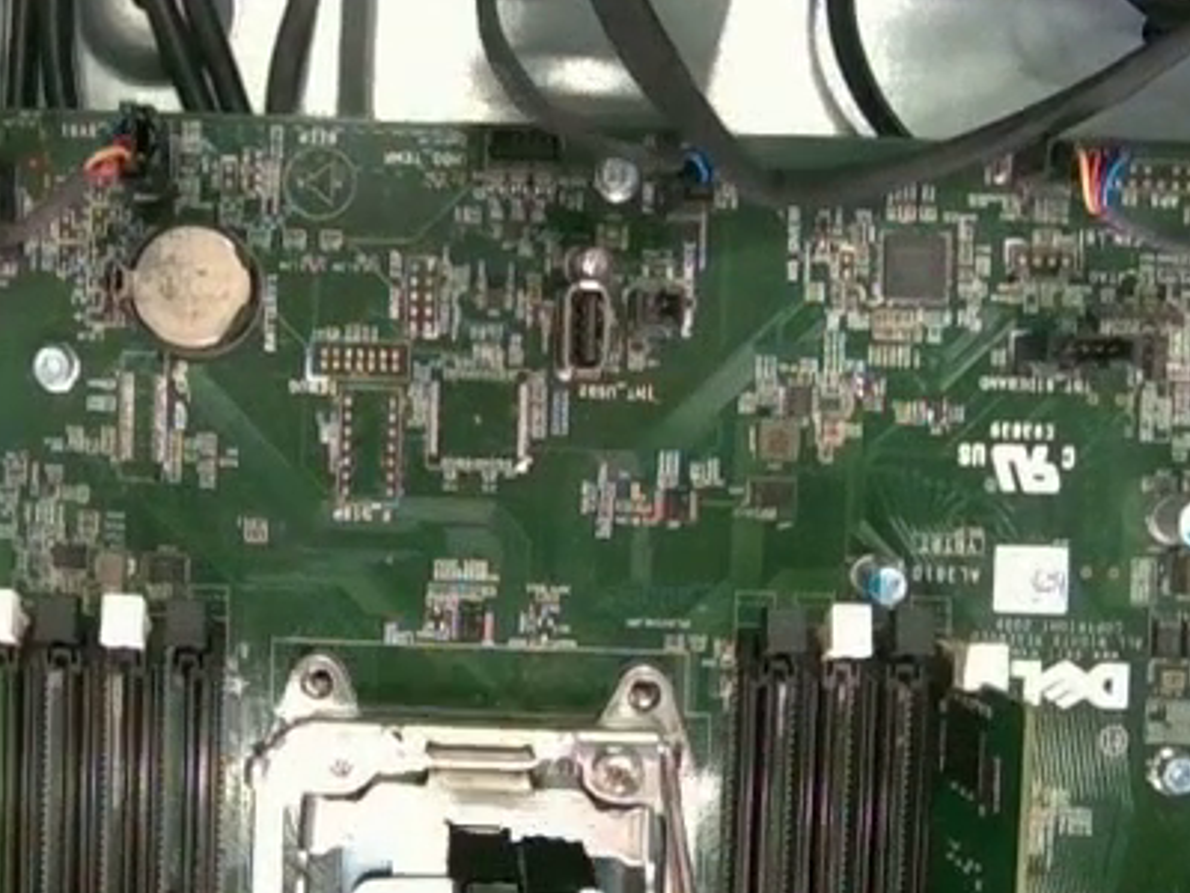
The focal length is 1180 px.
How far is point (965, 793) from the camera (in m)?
0.187
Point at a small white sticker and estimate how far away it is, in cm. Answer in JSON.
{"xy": [1030, 570], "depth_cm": 20.5}
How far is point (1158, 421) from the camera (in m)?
0.204
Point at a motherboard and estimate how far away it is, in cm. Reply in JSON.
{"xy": [905, 575], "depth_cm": 20.5}
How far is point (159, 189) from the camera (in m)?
0.203
